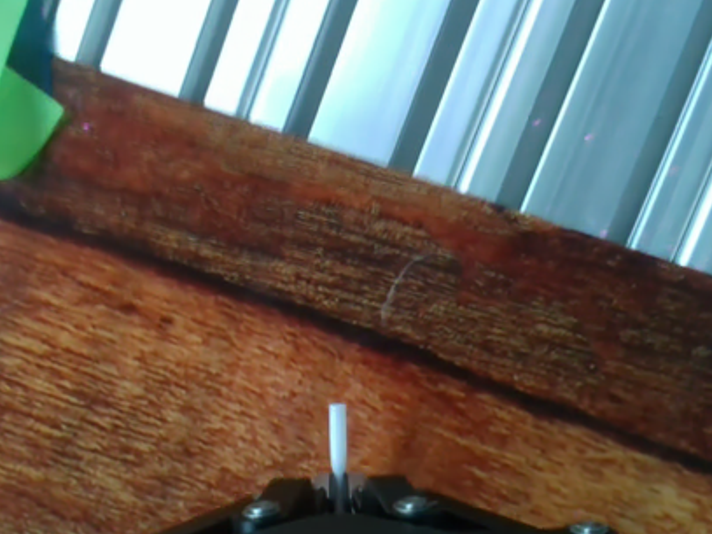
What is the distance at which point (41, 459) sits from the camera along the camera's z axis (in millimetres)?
296

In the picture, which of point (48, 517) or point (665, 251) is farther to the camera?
point (48, 517)

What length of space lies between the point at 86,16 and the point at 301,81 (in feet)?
0.267

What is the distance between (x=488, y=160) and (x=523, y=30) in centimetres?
4.6

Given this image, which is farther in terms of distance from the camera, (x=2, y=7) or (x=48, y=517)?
(x=48, y=517)

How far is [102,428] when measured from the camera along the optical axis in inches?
11.56

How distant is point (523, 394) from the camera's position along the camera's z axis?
0.922 feet

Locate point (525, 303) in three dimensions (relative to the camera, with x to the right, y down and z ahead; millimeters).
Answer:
(60, 13, 279)

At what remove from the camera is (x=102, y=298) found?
11.46 inches

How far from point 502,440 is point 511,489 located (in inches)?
0.71

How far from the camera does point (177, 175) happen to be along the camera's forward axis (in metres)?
0.286

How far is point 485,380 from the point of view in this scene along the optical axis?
282mm

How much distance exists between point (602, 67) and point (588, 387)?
4.39 inches

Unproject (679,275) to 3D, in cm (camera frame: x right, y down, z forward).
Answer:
(11.2, 0.3, 27.5)

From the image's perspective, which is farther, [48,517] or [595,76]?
[48,517]

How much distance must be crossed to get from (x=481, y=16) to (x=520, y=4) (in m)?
0.014

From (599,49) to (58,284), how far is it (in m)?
0.211

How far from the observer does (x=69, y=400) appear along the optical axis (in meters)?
0.294

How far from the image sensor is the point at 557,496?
11.10 inches

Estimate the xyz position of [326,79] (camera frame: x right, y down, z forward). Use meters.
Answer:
(-0.011, -0.067, 0.282)

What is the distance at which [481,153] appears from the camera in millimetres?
279
